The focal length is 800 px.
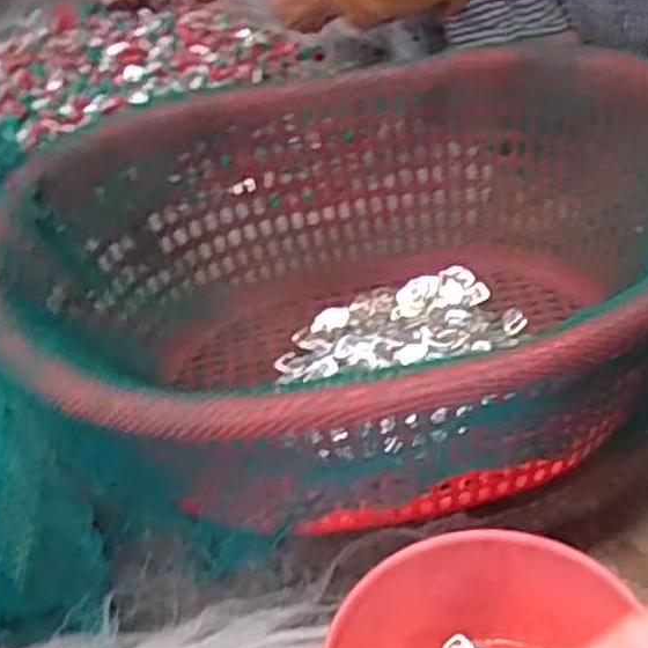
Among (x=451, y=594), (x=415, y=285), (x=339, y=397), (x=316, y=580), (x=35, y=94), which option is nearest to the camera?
(x=339, y=397)

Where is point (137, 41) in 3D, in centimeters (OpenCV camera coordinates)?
(-24.4, -37.1, 122.6)

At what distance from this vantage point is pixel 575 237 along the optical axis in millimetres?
767

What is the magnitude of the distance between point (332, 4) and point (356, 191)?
0.849ft

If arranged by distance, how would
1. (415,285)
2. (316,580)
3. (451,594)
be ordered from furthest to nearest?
(415,285) → (316,580) → (451,594)

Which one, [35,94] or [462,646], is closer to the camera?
[462,646]

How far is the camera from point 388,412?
0.457 meters

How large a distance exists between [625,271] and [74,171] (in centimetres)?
47.5

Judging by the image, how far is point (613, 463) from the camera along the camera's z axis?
1.915 ft

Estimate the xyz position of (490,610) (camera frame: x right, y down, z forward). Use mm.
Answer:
(111, 192, 504)

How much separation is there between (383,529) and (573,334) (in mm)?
223

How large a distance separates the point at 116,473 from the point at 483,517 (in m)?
0.267

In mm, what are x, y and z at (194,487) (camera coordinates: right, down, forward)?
(-86, 112, 545)

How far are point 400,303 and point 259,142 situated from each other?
188 mm

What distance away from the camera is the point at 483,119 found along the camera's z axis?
74.0cm

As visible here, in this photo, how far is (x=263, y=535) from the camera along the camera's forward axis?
581 millimetres

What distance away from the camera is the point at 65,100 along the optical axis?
106.1 cm

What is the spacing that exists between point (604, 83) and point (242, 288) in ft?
1.237

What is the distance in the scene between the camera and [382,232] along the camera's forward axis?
820 mm

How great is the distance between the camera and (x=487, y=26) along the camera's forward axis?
976mm

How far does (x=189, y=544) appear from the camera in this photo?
0.580 metres

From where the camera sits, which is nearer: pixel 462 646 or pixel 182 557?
pixel 462 646

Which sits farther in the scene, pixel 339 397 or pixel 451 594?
pixel 451 594
